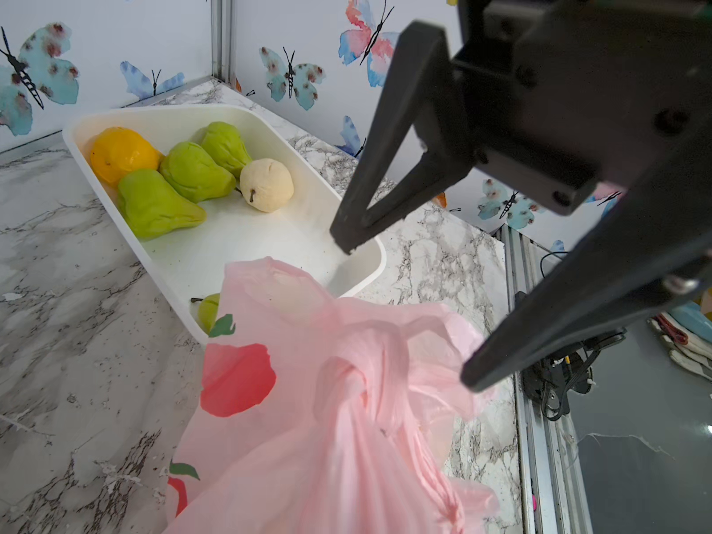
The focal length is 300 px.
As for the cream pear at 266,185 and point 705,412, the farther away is point 705,412.
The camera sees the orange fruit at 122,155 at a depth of 13.5 inches.
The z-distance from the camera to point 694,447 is 19.4 inches.
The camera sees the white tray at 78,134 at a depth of 13.1 inches.
